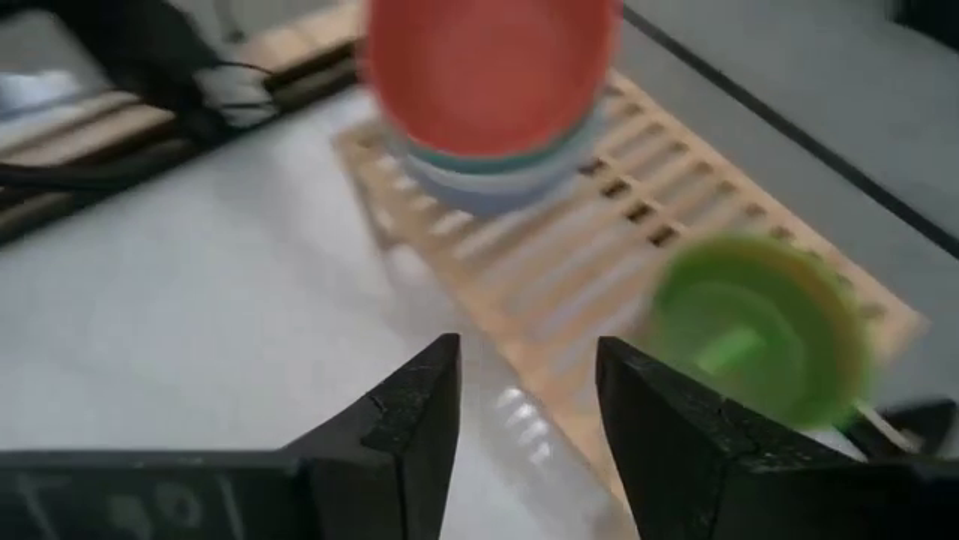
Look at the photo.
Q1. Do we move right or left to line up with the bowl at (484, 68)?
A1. left

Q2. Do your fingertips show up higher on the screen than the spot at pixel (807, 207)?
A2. no

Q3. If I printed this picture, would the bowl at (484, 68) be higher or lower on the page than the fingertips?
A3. higher

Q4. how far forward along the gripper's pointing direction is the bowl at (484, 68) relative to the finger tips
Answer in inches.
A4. 9.5

